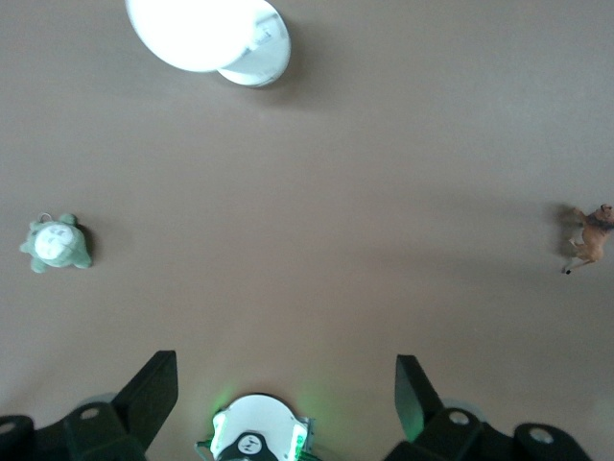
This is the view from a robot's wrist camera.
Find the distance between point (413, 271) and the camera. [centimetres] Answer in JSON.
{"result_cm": 64.3}
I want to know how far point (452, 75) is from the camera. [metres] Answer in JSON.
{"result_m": 0.554}
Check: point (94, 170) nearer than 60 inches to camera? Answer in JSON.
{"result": true}
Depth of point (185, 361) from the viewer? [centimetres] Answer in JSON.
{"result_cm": 72.8}
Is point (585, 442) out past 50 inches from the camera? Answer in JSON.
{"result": false}
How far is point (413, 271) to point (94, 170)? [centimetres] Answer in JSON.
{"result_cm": 57.6}
